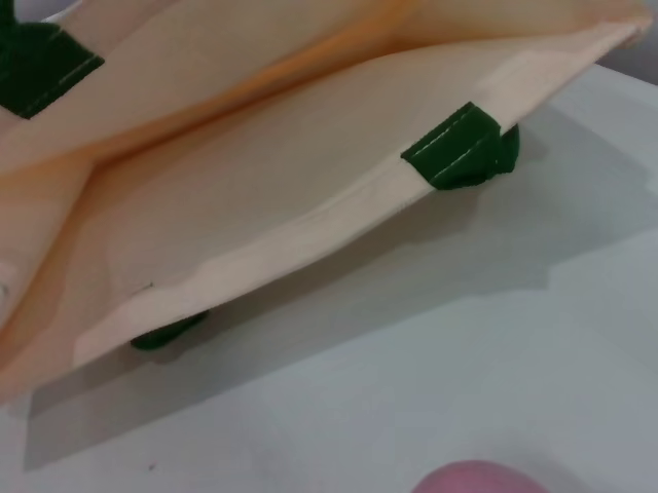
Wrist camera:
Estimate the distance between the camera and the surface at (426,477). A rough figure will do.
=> 8 inches
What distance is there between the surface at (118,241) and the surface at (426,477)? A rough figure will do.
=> 7 inches
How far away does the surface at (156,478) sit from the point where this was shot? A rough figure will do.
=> 9 inches
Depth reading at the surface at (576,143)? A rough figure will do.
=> 12 inches
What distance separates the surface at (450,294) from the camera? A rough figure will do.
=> 10 inches
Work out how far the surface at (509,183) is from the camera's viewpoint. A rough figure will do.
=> 12 inches
